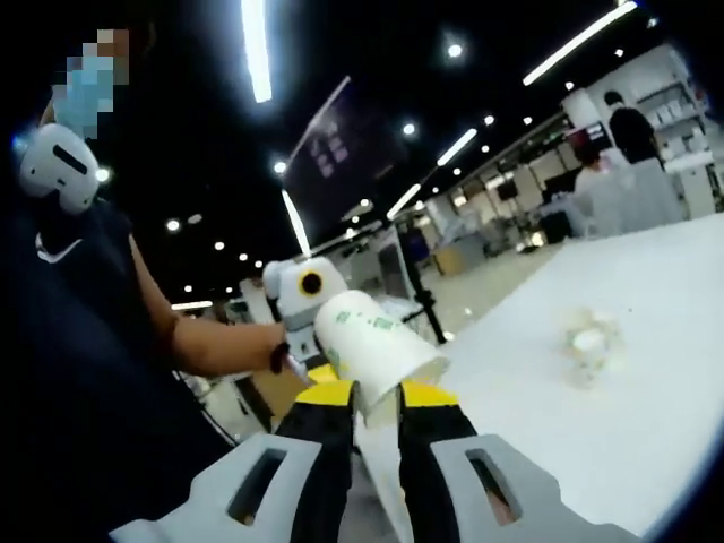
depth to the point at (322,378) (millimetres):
155
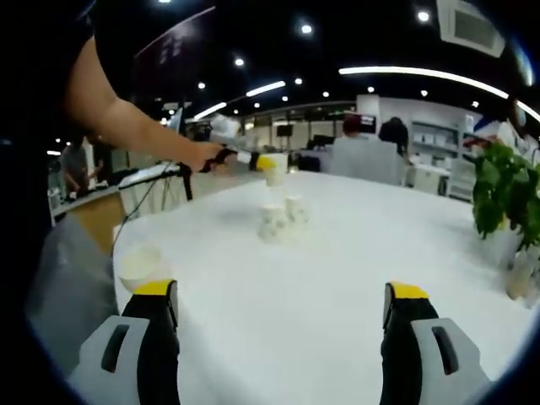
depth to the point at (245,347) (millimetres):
161
